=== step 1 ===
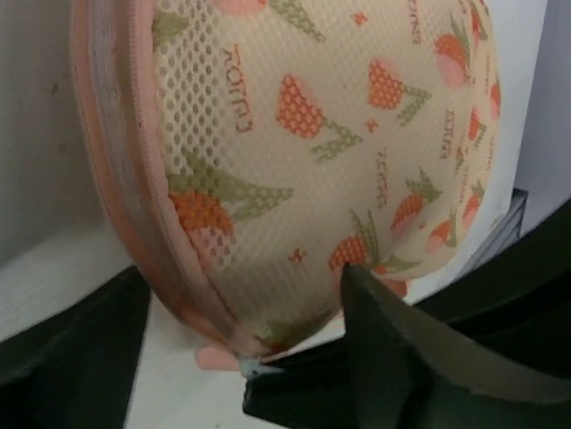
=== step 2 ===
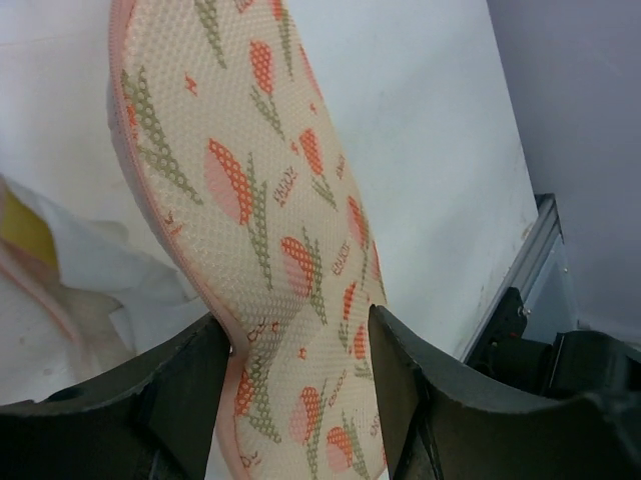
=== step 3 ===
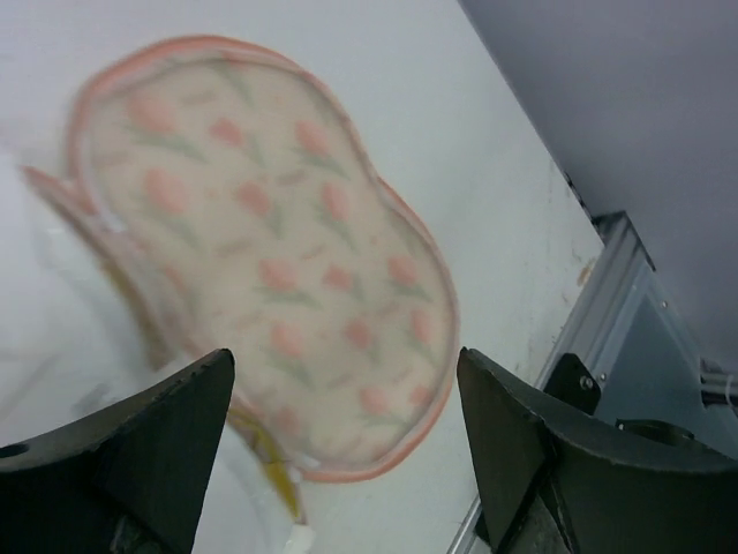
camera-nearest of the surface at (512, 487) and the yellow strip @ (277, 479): The surface at (512, 487).
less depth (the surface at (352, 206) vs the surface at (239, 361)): The surface at (239, 361).
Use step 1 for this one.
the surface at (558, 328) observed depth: 5.0in.
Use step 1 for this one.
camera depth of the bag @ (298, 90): 5.3in.
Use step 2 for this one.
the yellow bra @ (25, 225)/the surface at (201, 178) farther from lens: The yellow bra @ (25, 225).
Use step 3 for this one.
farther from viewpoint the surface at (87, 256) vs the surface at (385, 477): The surface at (385, 477).
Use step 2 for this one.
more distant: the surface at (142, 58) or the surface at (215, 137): The surface at (215, 137).
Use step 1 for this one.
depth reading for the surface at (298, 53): 5.2in.
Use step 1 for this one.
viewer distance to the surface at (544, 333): 5.1in.
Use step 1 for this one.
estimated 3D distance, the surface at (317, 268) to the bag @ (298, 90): 2.2in.
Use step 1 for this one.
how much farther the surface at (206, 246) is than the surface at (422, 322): 1.0in.
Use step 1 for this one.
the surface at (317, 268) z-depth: 6.2in.
